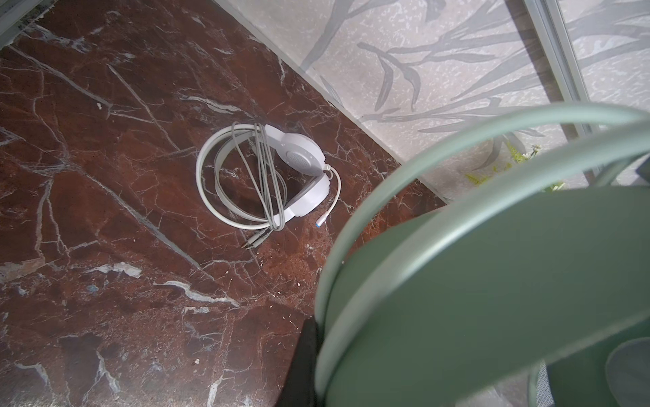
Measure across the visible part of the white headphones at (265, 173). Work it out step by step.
Real span ~ 17.4 cm
Endpoints: (250, 125), (282, 227)
Span in pixels = sqrt((282 - 250)**2 + (227 - 125)**2) = 107 px
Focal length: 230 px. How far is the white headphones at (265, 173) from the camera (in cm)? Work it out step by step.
Depth = focal length * real span / span in pixels = 230 * 17.4 / 107 = 37.4 cm
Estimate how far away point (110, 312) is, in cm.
29.0
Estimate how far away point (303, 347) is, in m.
0.08
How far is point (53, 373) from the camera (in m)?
0.26
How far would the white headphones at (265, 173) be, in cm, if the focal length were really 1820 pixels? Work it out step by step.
Depth = focal length * real span / span in pixels = 1820 * 17.4 / 107 = 296.0 cm
